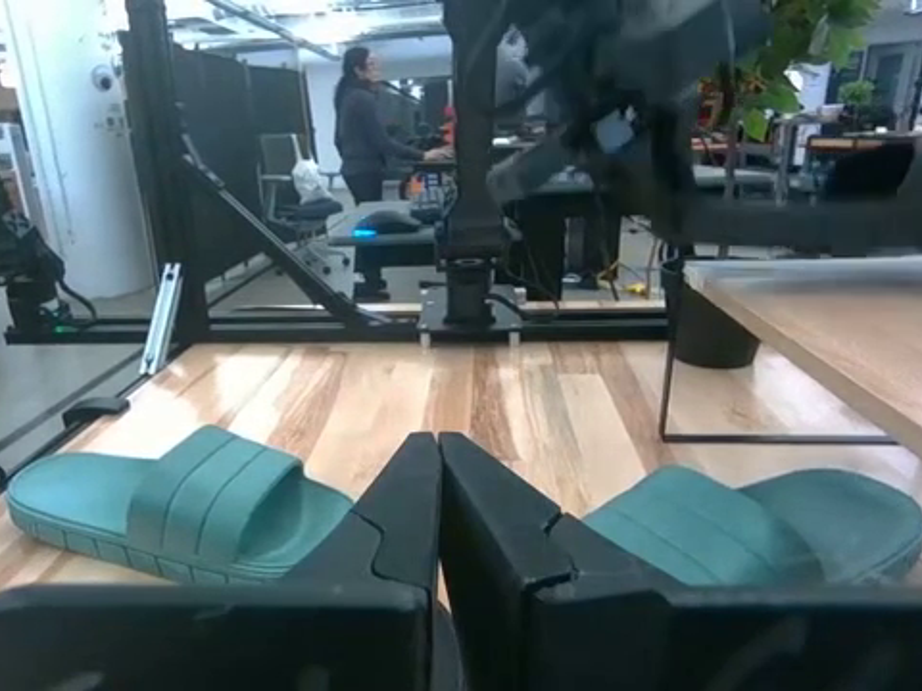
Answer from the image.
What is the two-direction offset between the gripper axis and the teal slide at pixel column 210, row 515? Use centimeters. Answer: Go 10.7 centimeters left and 16.2 centimeters down.
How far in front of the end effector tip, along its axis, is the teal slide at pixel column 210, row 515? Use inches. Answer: The teal slide at pixel column 210, row 515: 8.2 inches.
